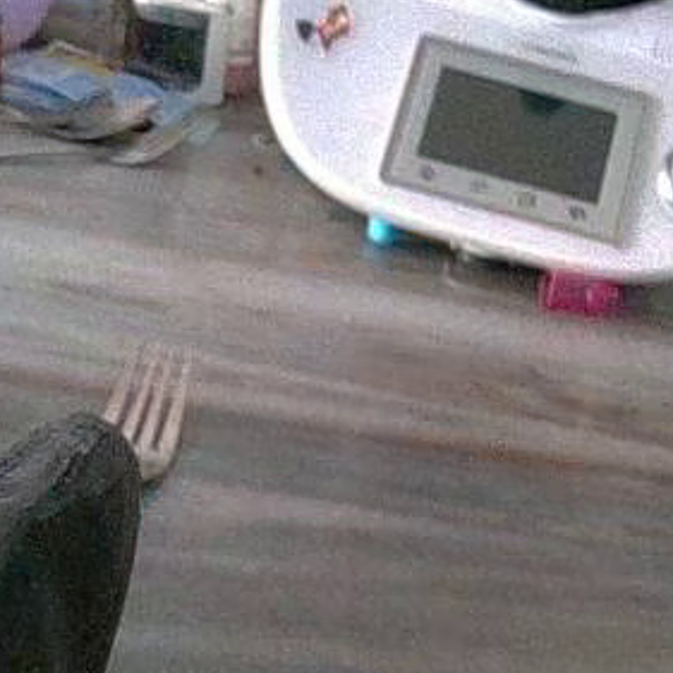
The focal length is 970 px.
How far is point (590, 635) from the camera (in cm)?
24.4
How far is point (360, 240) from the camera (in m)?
0.48
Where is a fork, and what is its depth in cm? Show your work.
Pixel: (144, 408)
Edge pixels: (107, 405), (180, 418)
Apparent size = sqrt((180 - 107)^2 + (418 - 405)^2) = 74 px
Actual size ≈ 2.2 cm
Distance from the camera = focal length * actual size / apparent size = 970 * 2.2 / 74 = 28.8 cm
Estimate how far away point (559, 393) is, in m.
0.38
